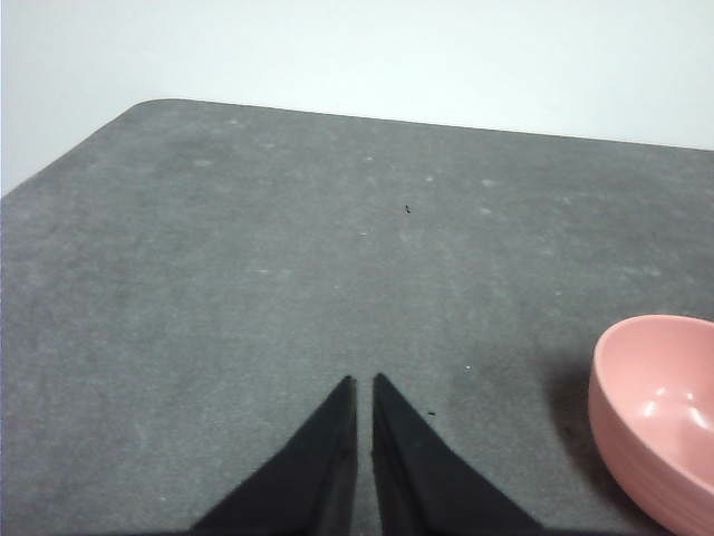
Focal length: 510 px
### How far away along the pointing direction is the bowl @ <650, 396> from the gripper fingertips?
13.0 centimeters

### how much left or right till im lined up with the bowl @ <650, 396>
right by 15.4 centimeters

